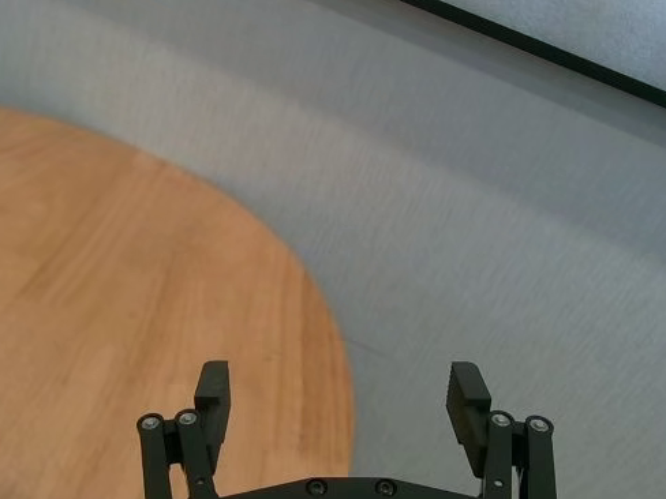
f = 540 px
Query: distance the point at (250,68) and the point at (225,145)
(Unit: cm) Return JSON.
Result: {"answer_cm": 8.5}
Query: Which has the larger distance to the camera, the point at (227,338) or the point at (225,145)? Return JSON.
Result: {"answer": "point at (225,145)"}
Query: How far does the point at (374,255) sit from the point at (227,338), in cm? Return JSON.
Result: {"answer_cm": 24.1}
